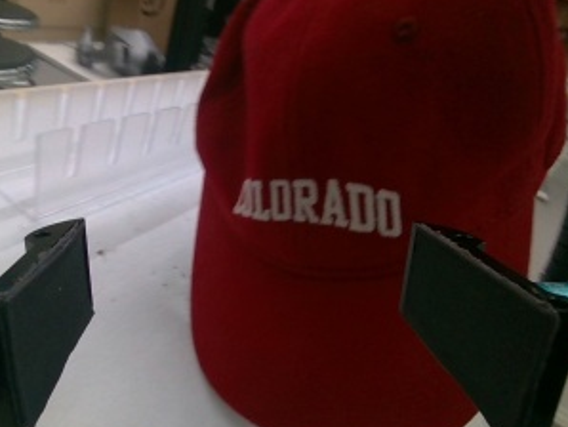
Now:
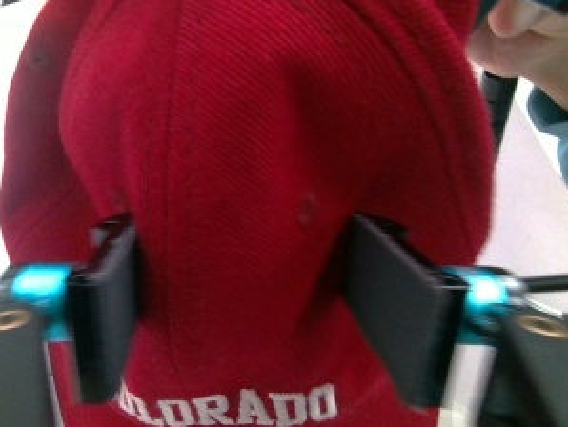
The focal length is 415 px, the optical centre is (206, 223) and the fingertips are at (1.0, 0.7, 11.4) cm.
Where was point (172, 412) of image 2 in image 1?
[277, 198]
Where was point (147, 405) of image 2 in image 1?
[263, 187]
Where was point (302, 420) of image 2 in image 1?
[370, 227]
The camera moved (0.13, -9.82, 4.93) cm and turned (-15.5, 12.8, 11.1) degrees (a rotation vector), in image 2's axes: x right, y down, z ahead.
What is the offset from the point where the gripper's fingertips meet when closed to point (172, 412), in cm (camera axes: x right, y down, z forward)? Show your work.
Match in image 1: (277, 198)
Lens distortion: small
Corrected for the turn = (277, 198) rotated by (15.5, -12.8, -11.1) degrees = (167, 77)
Shift in y = 77 - 412 = -335 px
Pixels from centre = 77 - 223 = -146 px
Depth = (focal length * move down - pixels from centre * move ahead) / shift = (415 * (-9.82) - (-146) * 4.93) / (-335) = (-4075.3 - (-719.78)) / (-335) = -3355.52 / (-335) = 10.0 cm
Right of the camera = (x - centre x) * depth / focal length = (172 - 206) * 10.0 / 415 = -0.8 cm
Down from the camera = (y - centre y) * depth / focal length = (412 - 223) * 10.0 / 415 = 4.6 cm
Offset = (right, down, depth) - fingertips = (-0.8, 4.6, 10.0) - (1.0, 0.7, 11.4) = (-1.8, 3.9, -1.4) cm
Would the fingertips close on that exact spot? no
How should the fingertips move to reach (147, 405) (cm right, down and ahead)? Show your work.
Match in image 1: (263, 187)
Lens distortion: small
Corrected for the turn = (263, 187) rotated by (15.5, -12.8, -11.1) degrees = (151, 67)
Shift in y = 67 - 405 = -338 px
Pixels from centre = 67 - 223 = -156 px
Depth = (focal length * move down - pixels from centre * move ahead) / shift = (415 * (-9.82) - (-156) * 4.93) / (-338) = (-4075.3 - (-769.08)) / (-338) = -3306.22 / (-338) = 9.8 cm
Right of the camera = (x - centre x) * depth / focal length = (147 - 206) * 9.8 / 415 = -1.4 cm
Down from the camera = (y - centre y) * depth / focal length = (405 - 223) * 9.8 / 415 = 4.3 cm
Offset = (right, down, depth) - fingertips = (-1.4, 4.3, 9.8) - (1.0, 0.7, 11.4) = (-2.4, 3.6, -1.6) cm
Would the fingertips close on that exact spot? no
